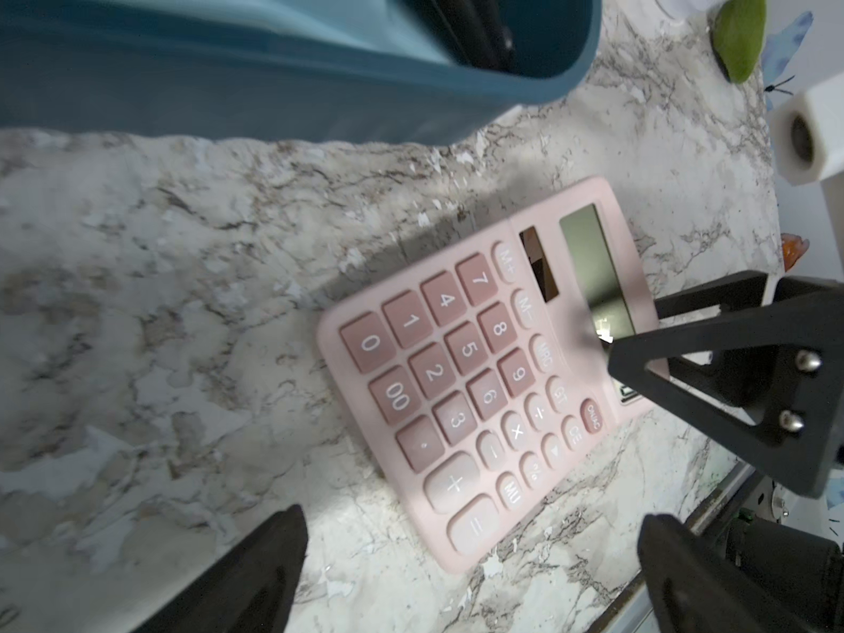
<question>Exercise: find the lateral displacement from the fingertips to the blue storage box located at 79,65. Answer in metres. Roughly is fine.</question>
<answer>0.07 metres to the left or so.</answer>
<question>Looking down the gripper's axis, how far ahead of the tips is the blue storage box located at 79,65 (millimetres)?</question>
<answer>Something like 20 millimetres.</answer>
